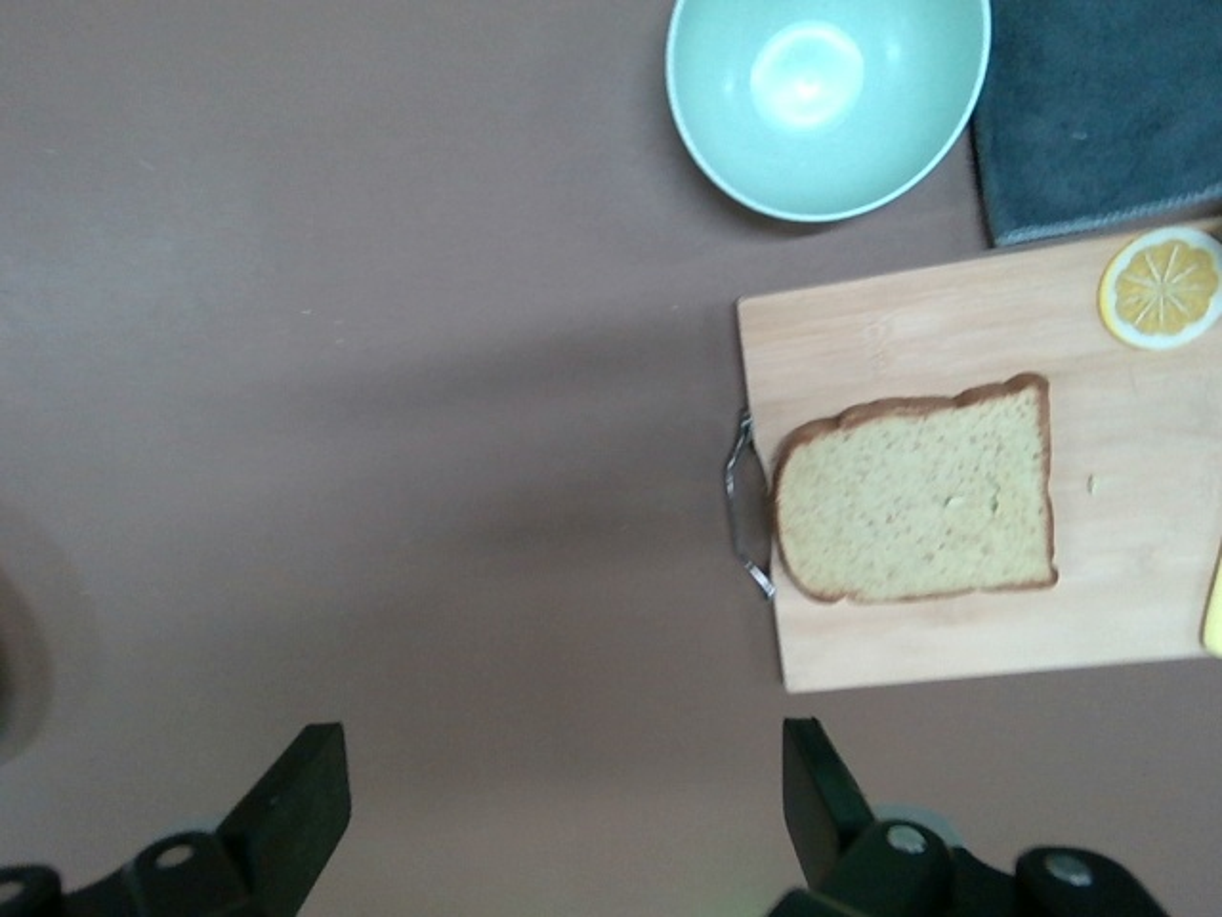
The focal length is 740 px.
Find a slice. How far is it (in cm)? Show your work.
Position in the image: (905, 497)
Endpoints: (774, 505), (1046, 479)
Apparent size = sqrt((1046 - 774)**2 + (505 - 479)**2) = 273 px
Actual size ~ 14.3 cm
Depth = focal length * actual size / apparent size = 740 * 14.3 / 273 = 38.8 cm
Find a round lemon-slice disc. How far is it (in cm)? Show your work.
Position in the image: (1159, 287)
Endpoints: (1159, 230), (1159, 348)
Apparent size = 348 - 230 = 118 px
Actual size ~ 5.8 cm
Depth = focal length * actual size / apparent size = 740 * 5.8 / 118 = 36.4 cm
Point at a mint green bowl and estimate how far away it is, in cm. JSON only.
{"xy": [816, 106], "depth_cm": 35.1}
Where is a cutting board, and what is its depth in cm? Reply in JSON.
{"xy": [948, 329], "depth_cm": 37.8}
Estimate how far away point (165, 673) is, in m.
0.503
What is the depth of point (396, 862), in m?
0.531
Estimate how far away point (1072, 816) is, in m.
0.459
